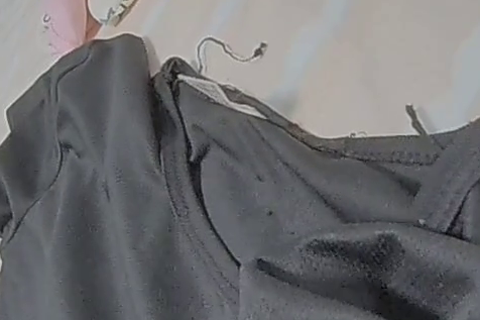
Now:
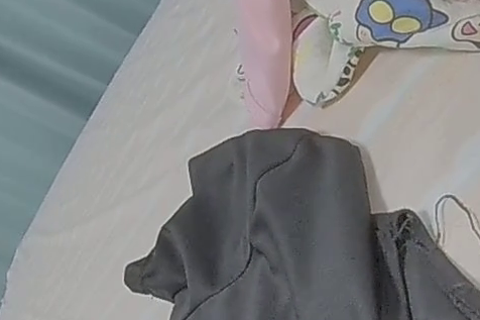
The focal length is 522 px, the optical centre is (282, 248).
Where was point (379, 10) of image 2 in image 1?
out of view
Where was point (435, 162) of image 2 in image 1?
[198, 24]
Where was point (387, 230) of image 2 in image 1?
[162, 79]
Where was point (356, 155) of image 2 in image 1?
[138, 42]
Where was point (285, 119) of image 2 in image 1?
[85, 43]
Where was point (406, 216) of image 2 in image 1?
[174, 62]
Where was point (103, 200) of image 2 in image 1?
out of view
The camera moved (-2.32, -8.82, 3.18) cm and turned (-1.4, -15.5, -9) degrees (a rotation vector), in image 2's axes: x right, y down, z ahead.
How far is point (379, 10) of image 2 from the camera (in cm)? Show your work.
Match in image 1: out of view, so can't triangulate
Depth ≈ 25.3 cm
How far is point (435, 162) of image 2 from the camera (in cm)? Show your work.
Match in image 1: (198, 24)
Lens distortion: too large to triangulate
Depth ≈ 23.2 cm
